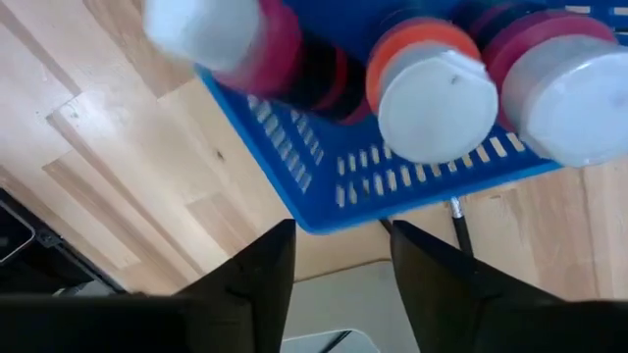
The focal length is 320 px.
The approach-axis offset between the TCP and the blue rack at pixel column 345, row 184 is 7 cm.
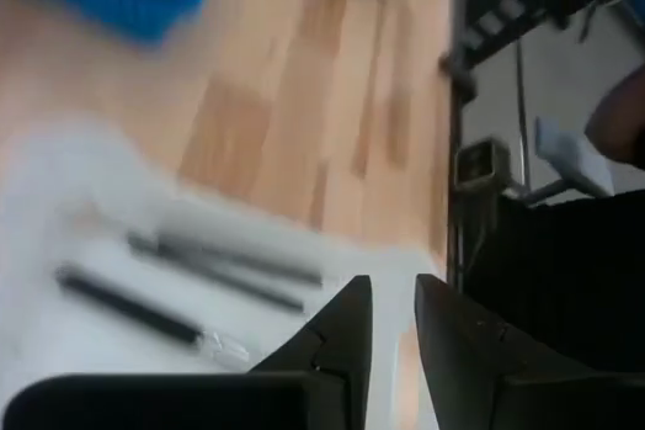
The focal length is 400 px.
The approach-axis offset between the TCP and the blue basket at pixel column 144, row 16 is 14 cm.
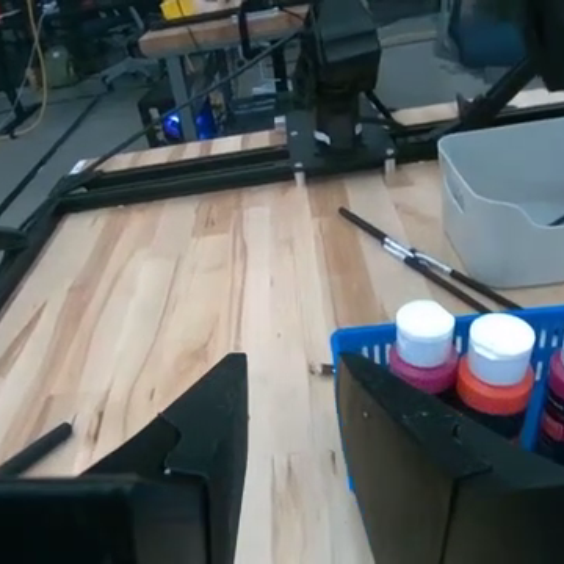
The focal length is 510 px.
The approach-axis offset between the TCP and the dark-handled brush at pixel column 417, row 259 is 33 cm.
